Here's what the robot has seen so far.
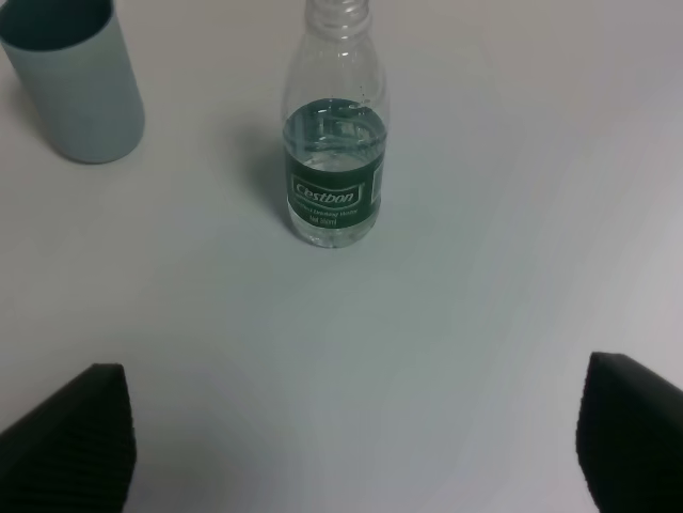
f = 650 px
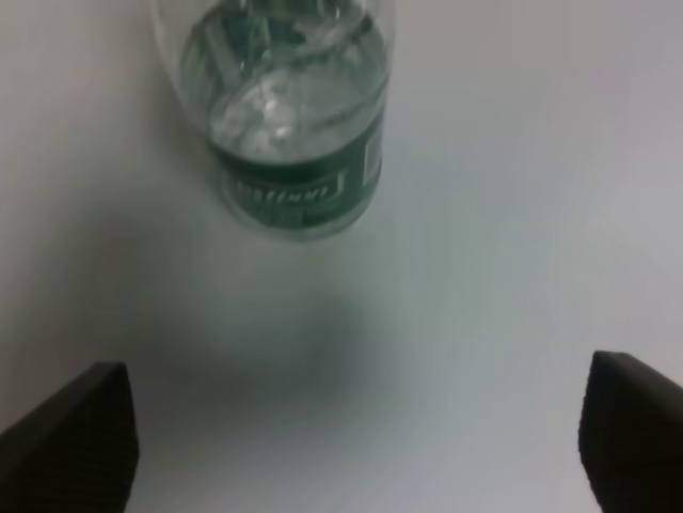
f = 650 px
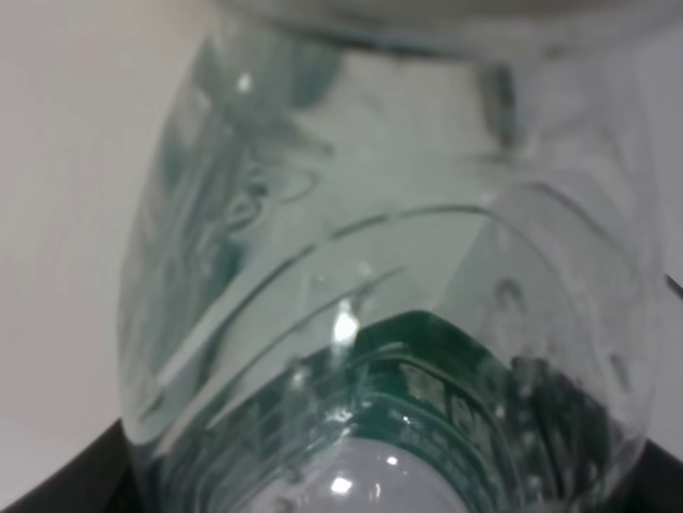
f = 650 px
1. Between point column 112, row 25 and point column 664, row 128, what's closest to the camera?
point column 112, row 25
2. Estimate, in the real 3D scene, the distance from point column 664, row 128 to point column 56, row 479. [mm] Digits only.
282
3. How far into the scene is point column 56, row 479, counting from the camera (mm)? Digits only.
81
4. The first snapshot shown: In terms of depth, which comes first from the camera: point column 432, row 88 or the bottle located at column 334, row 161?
bottle located at column 334, row 161
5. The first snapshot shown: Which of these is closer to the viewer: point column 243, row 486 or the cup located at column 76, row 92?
point column 243, row 486
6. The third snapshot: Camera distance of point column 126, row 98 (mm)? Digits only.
187
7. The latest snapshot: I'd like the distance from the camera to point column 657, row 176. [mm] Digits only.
291
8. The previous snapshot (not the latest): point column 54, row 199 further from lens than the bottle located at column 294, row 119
Yes
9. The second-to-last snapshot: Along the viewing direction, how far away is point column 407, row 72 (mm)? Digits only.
277
